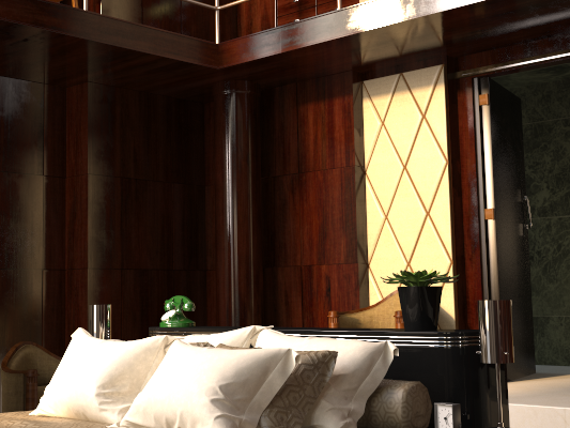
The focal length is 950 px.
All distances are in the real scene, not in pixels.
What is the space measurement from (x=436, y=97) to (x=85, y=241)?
2.38 metres

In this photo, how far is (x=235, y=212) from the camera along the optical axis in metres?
6.14

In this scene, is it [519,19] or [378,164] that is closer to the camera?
[519,19]

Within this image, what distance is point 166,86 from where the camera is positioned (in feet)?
20.7

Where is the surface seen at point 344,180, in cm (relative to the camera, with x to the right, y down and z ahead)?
(37, -21, 601)

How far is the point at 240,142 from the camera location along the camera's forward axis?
6.19 meters

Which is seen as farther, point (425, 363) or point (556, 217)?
point (556, 217)

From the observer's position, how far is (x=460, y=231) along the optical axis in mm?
5677

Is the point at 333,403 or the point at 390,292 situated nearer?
the point at 333,403

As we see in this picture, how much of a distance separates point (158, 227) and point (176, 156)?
0.54 metres

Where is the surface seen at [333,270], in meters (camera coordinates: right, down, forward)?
(0.30, 0.35, 6.04)

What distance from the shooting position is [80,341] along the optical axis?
3.21 meters

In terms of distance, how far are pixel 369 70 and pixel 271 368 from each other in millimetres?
3634

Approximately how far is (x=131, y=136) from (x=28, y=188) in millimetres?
794

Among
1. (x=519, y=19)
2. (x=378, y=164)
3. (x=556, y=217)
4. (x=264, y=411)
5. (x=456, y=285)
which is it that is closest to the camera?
(x=264, y=411)

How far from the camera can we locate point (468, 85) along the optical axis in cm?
572

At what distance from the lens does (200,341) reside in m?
3.38

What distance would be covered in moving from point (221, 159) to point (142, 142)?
2.00 feet

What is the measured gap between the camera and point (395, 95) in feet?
19.4

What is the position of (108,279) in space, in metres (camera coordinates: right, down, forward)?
(-1.15, 0.43, 6.12)

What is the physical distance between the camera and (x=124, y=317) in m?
6.19

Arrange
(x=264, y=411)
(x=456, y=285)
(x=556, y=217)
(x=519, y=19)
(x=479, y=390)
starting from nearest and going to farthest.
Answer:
(x=264, y=411) < (x=479, y=390) < (x=519, y=19) < (x=456, y=285) < (x=556, y=217)

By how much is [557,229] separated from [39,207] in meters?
3.62
